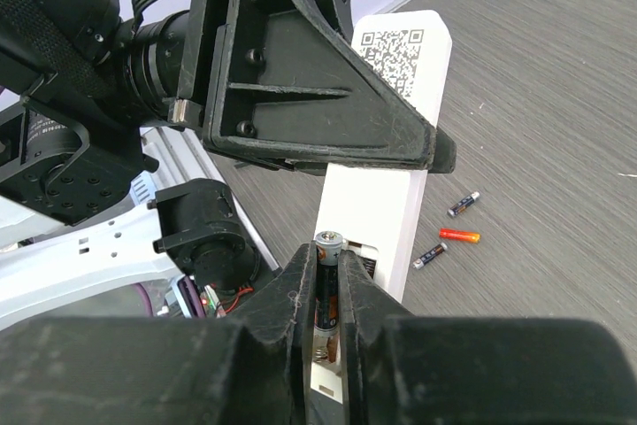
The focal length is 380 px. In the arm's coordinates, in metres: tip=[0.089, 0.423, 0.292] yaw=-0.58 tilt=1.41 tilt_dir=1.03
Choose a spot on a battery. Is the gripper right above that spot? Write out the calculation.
Battery: pixel (328, 239)
Spot straight below the gripper: (327, 257)
Gap right in the image ≈ 0.004 m
Gap up in the image ≈ 0.001 m
Image right, in the arm's axes = (cos(yaw), sin(yaw)) = (cos(-0.58), sin(-0.58)) = (0.836, -0.548)
Image up, in the arm's axes = (-sin(yaw), cos(yaw)) = (0.548, 0.836)
Move = gap right × image right + gap up × image up = 0.004 × (0.836, -0.548) + 0.001 × (0.548, 0.836) = (0.004, -0.001) m
New position = tip + move = (0.089, 0.423) + (0.004, -0.001) = (0.093, 0.422) m
Length of the move = √(0.004² + (-0.001)²) = 0.004 m
Lined up (within 0.02 m)? 0.004 < 0.02, so yes
